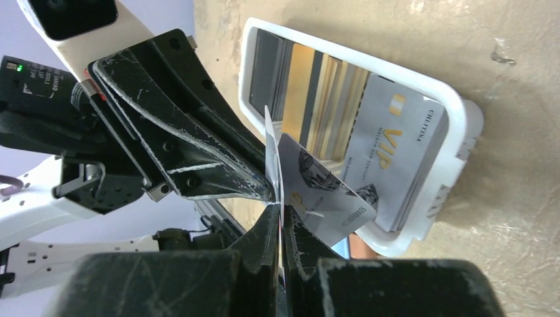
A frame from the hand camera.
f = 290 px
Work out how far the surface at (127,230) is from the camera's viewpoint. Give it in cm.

77.0 cm

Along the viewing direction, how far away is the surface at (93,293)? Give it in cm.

3.0 cm

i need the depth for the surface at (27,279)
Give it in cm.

37.5 cm

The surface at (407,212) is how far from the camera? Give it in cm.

16.5 cm

